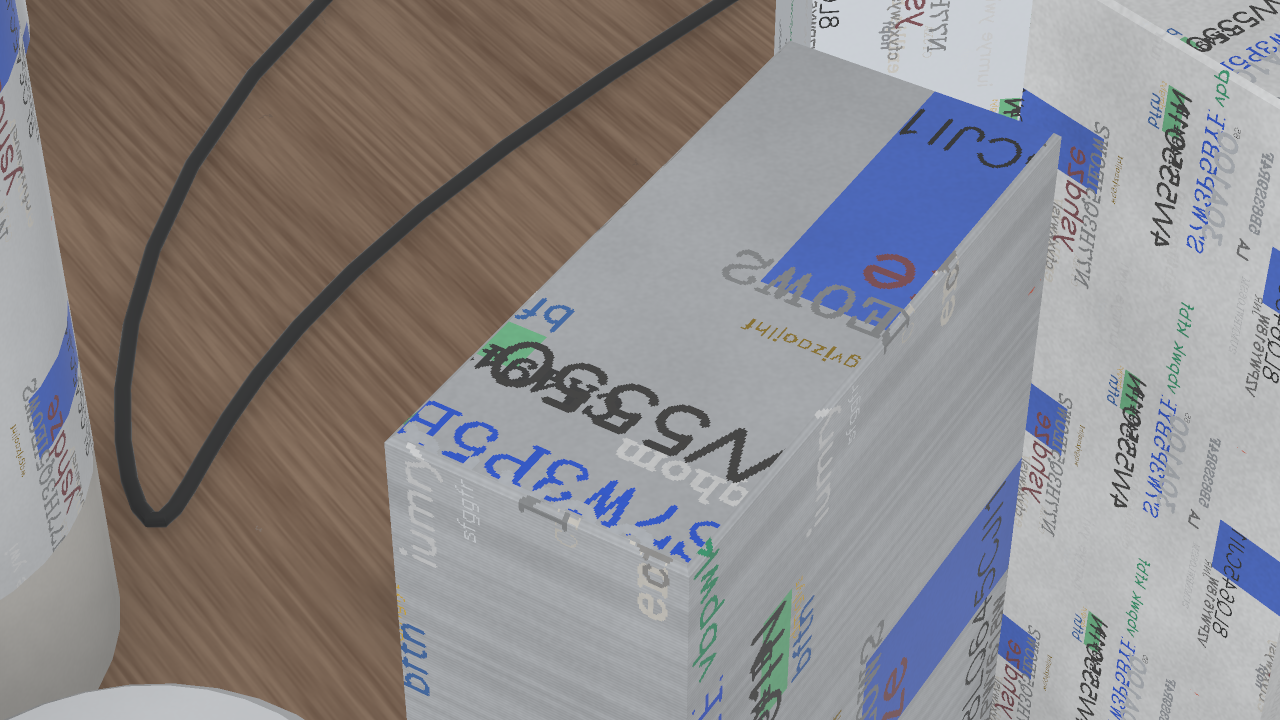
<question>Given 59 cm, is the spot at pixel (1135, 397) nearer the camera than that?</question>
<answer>Yes</answer>
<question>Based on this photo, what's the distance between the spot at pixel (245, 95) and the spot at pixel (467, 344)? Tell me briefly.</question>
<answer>That's roughly 10.0 cm.</answer>
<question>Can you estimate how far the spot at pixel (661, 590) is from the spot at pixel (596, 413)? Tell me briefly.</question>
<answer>Approximately 2.4 cm.</answer>
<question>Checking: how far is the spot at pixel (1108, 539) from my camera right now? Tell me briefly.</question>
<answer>It's roughly 43.9 cm from the lens.</answer>
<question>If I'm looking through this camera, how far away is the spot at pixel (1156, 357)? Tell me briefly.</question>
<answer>Maybe 41.0 cm.</answer>
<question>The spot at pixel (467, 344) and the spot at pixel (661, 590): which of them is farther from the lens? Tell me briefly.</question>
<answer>Looks like the spot at pixel (467, 344).</answer>
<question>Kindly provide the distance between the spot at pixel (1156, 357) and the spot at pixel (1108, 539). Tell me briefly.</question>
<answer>That's roughly 4.0 cm.</answer>
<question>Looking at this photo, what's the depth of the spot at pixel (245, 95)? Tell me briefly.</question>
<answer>Somewhere near 64.2 cm.</answer>
